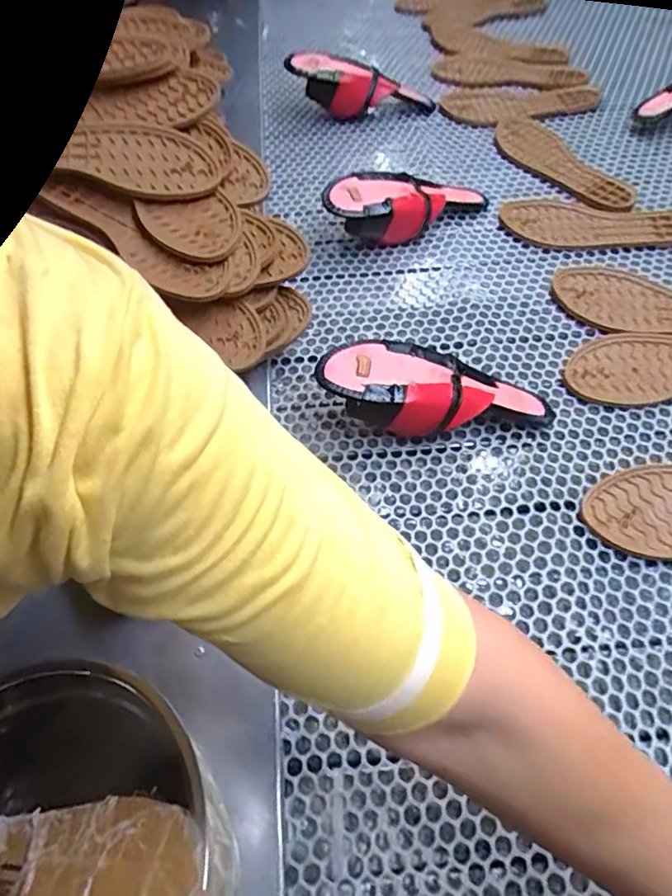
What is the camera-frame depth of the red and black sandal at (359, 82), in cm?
79.9
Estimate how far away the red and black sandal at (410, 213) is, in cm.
67.5
